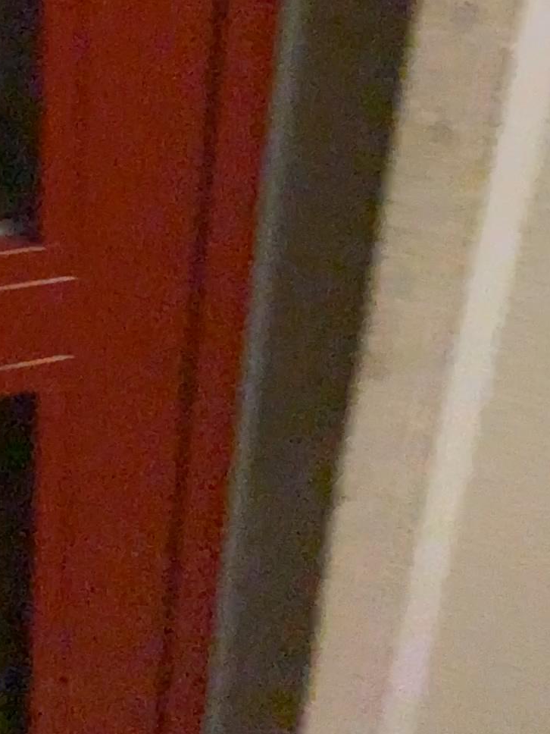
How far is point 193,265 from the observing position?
68 cm

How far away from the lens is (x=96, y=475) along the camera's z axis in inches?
28.6

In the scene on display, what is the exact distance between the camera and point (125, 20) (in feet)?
1.88

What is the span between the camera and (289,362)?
0.72 m

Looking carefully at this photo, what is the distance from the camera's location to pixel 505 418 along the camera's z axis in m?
0.81

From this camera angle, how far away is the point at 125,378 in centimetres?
69

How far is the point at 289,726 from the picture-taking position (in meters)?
0.85

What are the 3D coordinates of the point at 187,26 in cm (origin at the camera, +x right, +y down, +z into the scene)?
(-4, -17, 59)

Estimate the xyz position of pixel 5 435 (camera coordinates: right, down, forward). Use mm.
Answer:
(-483, 123, 2165)

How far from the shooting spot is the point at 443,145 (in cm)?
62

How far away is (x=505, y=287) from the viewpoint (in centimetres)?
73

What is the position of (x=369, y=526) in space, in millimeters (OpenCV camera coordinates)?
(56, 95, 751)
